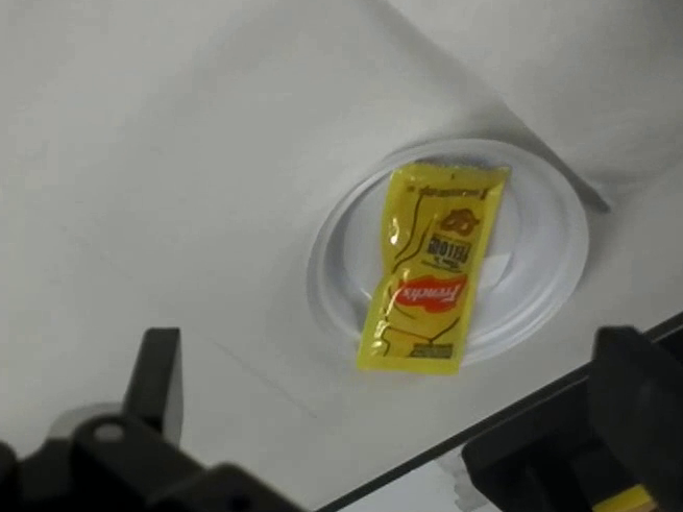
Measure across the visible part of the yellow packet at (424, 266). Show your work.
Real size ≈ 3.3 cm
Opposite edges: (383, 258), (477, 277)
Apparent size = √((477 − 383)² + (277 − 258)²) = 96 px
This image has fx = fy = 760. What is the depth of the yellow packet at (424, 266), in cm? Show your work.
Distance from the camera = focal length × real size ÷ apparent size = 760 × 3.3 ÷ 96 = 26.1 cm
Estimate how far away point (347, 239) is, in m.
0.261
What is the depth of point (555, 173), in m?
0.249
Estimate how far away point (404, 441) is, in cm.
32.8
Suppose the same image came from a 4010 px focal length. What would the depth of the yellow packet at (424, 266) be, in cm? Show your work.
Distance from the camera = focal length × real size ÷ apparent size = 4010 × 3.3 ÷ 96 = 137.8 cm
